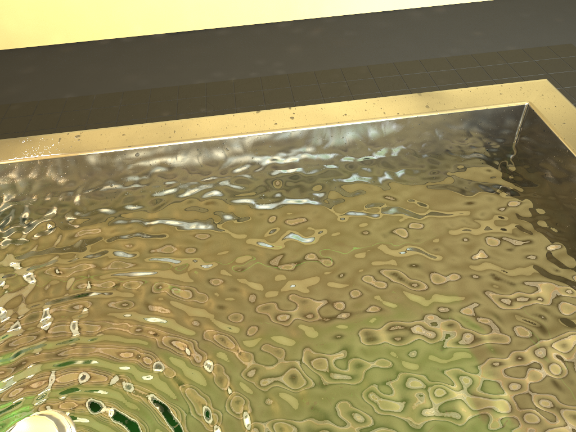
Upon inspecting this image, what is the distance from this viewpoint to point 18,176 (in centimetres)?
113

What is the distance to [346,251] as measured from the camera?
1.01m

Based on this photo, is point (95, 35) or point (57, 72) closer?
point (57, 72)

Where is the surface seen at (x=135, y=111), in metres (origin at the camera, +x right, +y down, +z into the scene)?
(-0.81, -0.52, 2.65)

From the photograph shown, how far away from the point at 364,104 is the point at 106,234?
0.66 meters

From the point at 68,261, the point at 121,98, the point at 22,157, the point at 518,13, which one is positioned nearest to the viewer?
the point at 68,261

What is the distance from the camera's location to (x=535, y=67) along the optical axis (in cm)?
278

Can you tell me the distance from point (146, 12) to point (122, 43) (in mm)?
251

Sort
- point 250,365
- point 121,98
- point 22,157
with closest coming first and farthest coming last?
point 250,365
point 22,157
point 121,98

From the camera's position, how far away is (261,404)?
788 mm

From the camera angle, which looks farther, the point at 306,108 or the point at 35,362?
the point at 306,108

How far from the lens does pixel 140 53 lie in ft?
10.3

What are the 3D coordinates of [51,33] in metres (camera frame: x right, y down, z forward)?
(-1.55, -1.14, 3.26)

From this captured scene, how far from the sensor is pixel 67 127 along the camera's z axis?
2.57 metres

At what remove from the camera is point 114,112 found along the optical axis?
2653 mm

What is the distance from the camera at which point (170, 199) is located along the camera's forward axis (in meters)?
1.15

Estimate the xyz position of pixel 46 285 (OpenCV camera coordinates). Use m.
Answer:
(-0.48, 0.15, 0.99)

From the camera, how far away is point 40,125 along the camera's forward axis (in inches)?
102

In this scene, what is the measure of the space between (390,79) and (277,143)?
1.80m

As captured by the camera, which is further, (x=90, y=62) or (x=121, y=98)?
(x=90, y=62)

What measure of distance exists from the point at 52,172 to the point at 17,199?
123 mm

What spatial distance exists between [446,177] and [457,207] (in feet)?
0.33

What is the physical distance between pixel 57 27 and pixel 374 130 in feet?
9.40
